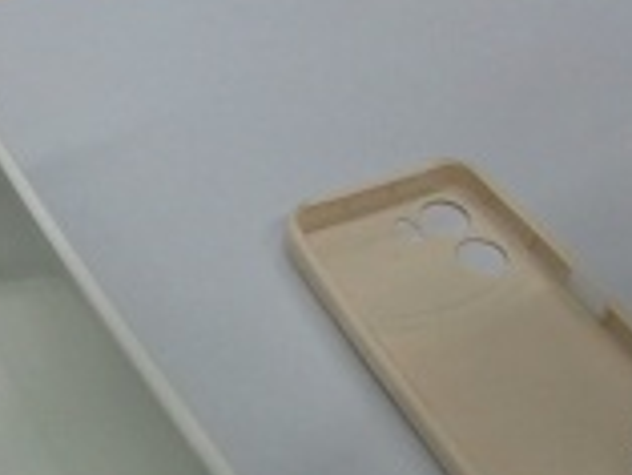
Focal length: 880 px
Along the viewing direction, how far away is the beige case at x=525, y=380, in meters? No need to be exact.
0.27 meters or so.

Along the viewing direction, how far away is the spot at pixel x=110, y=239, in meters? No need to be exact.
0.29 meters or so.

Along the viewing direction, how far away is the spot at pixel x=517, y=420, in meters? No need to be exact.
0.26 meters or so.

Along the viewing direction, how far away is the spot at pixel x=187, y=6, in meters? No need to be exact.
0.41 meters or so.

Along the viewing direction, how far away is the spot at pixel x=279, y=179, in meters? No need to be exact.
0.33 meters or so.

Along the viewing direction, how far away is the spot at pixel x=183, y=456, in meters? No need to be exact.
0.14 meters or so.

